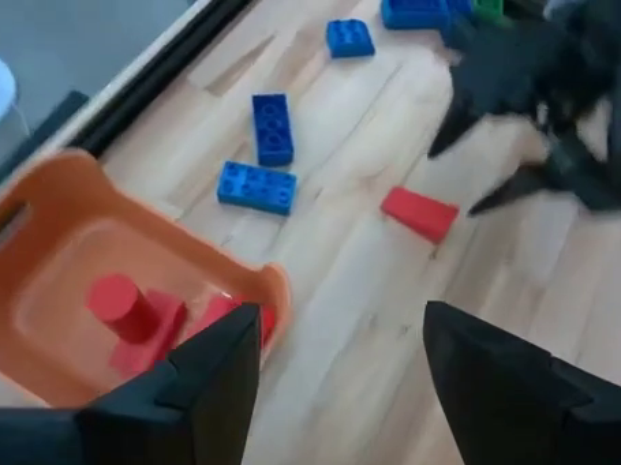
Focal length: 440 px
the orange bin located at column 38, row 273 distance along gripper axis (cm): 21.8
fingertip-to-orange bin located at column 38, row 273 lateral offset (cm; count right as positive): -21.5
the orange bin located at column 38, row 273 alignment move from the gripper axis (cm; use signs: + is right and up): [-21.5, -7.9]
